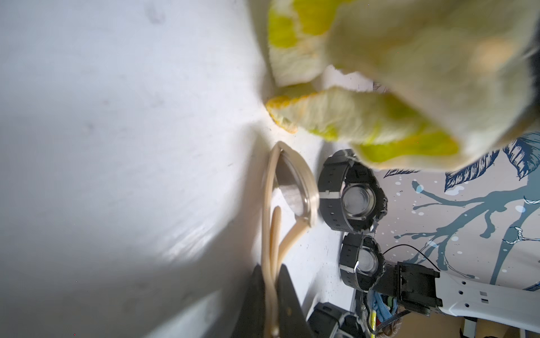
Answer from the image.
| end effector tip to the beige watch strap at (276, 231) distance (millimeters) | 24 |
